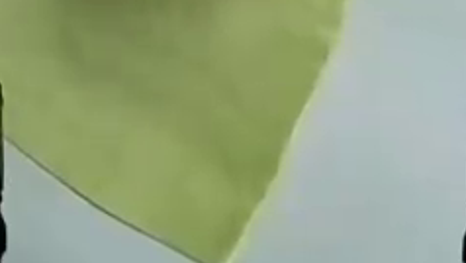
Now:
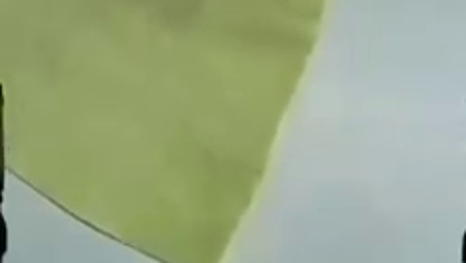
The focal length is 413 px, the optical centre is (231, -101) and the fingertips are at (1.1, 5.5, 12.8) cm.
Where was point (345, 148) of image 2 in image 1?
[356, 149]
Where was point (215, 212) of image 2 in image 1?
[228, 205]
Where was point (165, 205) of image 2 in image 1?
[180, 196]
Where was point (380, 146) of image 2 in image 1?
[389, 148]
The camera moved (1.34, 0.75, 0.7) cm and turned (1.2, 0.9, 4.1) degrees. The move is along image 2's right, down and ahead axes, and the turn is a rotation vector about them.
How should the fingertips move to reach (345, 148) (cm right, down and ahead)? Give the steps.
Same point in image 1: (356, 149)
Lens distortion: too large to triangulate
Depth ~ 15.6 cm
Right of the camera ~ 5.1 cm
Down from the camera ~ 11.1 cm
From the fingertips = (right, down, depth) - fingertips = (5.1, 11.1, 15.6) - (1.1, 5.5, 12.8) = (4.0, 5.6, 2.8) cm
Would the fingertips close on that exact spot? no
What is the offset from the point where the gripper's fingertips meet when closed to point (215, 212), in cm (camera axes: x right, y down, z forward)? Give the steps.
Same point in image 1: (228, 205)
Lens distortion: too large to triangulate
Depth ~ 14.0 cm
Right of the camera ~ -0.7 cm
Down from the camera ~ 13.4 cm
From the fingertips = (right, down, depth) - fingertips = (-0.7, 13.4, 14.0) - (1.1, 5.5, 12.8) = (-1.8, 7.9, 1.2) cm
Would the fingertips close on that exact spot? no
